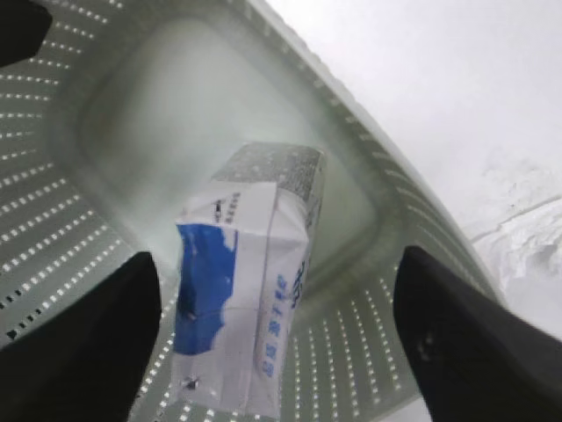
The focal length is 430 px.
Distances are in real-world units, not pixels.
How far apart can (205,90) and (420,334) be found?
7.67 inches

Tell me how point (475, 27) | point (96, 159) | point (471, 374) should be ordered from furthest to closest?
point (96, 159), point (475, 27), point (471, 374)

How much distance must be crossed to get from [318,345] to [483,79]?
0.616 ft

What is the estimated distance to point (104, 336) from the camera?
3.42 inches

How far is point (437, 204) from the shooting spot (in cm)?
25.9

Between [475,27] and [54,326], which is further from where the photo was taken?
[475,27]

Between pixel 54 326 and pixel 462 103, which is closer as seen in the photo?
pixel 54 326

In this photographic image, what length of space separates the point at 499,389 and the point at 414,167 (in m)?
0.20

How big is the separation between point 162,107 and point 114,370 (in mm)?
192

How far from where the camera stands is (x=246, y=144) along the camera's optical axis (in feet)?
0.83

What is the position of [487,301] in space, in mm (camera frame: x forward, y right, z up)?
(91, 43, -22)

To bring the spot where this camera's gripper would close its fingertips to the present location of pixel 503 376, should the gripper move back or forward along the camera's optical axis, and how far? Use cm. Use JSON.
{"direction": "back", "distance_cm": 5.3}

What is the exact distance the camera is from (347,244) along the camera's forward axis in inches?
10.51

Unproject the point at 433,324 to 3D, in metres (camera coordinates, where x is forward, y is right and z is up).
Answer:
(0.096, 0.033, -0.029)

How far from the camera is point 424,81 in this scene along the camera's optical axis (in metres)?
0.24

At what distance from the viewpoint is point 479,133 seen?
248mm

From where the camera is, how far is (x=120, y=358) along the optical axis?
9.6 cm

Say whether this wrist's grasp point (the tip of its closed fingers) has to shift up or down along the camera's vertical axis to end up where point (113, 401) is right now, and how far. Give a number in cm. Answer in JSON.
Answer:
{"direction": "down", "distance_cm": 1.8}

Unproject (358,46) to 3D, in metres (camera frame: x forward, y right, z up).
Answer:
(0.243, 0.043, 0.084)

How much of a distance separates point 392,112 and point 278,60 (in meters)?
0.07

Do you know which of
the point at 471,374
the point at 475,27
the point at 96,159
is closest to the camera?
the point at 471,374

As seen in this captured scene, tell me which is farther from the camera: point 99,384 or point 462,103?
point 462,103

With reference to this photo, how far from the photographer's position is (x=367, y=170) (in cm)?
25.7

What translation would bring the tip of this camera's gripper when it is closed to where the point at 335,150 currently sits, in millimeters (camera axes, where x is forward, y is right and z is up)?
(135, 33, 52)

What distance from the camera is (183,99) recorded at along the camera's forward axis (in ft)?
0.84

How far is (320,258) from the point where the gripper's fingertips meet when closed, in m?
0.15

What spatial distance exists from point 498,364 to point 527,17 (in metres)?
0.23
